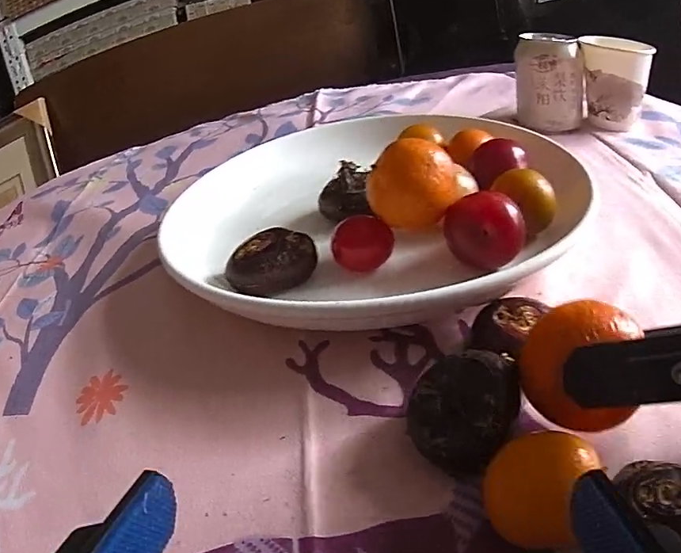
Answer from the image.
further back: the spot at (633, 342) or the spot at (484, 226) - The spot at (484, 226).
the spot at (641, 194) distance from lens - 0.293 meters.
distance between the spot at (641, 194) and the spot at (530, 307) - 0.184 meters.
